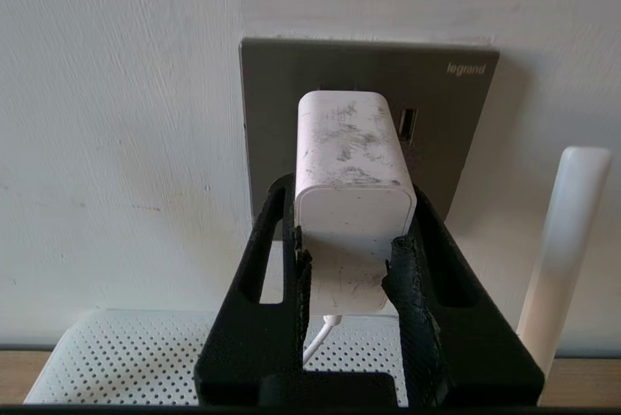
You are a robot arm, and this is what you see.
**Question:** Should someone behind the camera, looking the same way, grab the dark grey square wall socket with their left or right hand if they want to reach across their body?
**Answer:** Left.

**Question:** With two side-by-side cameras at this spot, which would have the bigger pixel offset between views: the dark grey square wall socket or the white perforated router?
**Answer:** The white perforated router.

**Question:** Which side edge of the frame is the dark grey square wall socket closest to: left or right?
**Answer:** Right.

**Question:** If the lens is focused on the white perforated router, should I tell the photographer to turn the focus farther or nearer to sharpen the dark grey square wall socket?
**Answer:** Farther.

